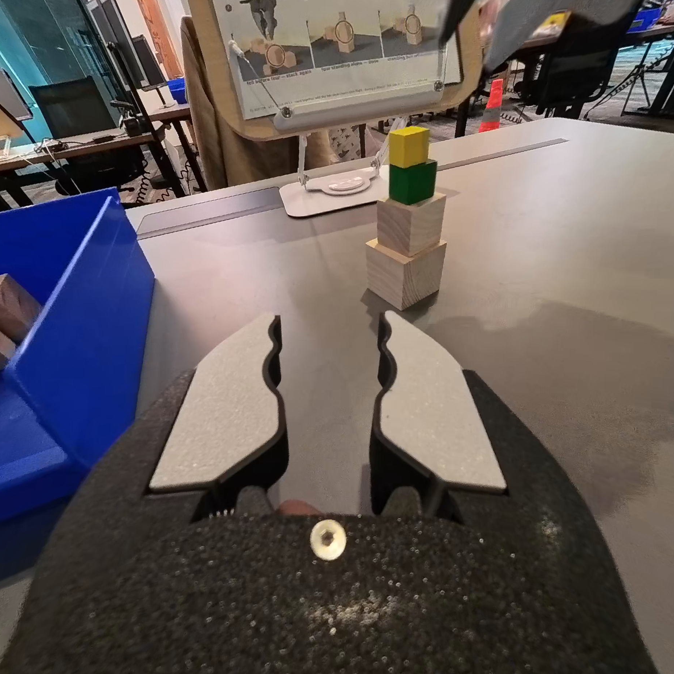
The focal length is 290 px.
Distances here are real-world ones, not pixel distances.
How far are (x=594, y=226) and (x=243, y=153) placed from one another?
1521 mm

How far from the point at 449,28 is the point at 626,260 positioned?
26.7 centimetres

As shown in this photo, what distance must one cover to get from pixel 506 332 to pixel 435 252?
0.289 feet

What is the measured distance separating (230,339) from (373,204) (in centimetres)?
41.8

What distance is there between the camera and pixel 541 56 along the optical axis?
2.28 m

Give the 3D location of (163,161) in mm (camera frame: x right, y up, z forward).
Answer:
(-1168, 1181, 1946)

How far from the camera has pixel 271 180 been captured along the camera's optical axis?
60.4 centimetres

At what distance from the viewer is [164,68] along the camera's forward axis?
3.58 metres

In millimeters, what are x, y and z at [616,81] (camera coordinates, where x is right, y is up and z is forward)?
(3497, 3208, 3695)

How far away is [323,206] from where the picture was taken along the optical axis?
0.47 metres

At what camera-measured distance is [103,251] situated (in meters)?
0.23

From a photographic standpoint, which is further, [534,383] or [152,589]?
[534,383]

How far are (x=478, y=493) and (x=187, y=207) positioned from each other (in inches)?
25.21

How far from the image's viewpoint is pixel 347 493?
0.17m

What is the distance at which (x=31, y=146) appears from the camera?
1.97m

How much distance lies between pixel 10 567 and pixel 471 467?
248 millimetres

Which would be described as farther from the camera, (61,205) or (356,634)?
(61,205)

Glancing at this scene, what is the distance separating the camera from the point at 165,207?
562 millimetres

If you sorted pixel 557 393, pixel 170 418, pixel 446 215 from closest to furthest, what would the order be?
pixel 170 418, pixel 557 393, pixel 446 215

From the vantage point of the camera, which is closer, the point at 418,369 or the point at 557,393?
the point at 418,369

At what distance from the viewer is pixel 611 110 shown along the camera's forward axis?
3.29 meters

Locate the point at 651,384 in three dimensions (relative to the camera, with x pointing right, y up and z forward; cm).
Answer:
(20.5, -3.0, 19.4)

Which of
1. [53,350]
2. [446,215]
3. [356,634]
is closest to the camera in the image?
[356,634]
